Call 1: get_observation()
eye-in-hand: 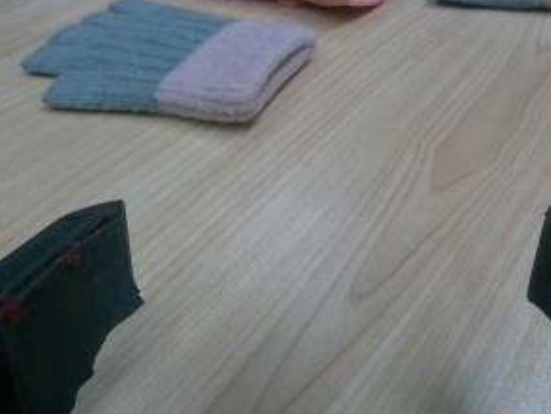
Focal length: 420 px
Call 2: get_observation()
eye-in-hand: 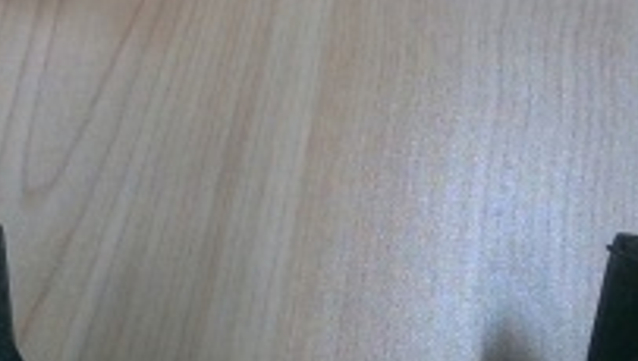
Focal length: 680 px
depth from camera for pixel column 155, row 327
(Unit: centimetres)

The depth is 10.9 centimeters.

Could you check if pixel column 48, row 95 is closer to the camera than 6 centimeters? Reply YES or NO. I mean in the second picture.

NO.

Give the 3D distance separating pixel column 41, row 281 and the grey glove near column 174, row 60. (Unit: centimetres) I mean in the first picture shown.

Close to 17.8 centimeters.

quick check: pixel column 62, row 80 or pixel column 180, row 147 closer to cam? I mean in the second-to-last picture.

Pixel column 180, row 147, I think.

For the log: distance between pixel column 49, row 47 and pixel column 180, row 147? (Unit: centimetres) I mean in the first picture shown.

Roughly 12.6 centimeters in a straight line.

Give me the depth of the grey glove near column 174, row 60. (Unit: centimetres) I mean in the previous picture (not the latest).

The grey glove near column 174, row 60 sits about 22.1 centimeters away.

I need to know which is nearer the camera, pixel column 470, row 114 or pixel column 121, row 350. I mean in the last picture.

Pixel column 121, row 350, by the look of it.

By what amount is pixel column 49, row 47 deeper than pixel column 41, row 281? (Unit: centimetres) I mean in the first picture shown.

Roughly 18.2 centimeters.

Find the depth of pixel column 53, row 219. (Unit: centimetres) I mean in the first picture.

Roughly 16.6 centimeters from the viewpoint.

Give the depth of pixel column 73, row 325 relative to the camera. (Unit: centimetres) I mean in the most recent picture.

I'd say 10.8 centimeters.

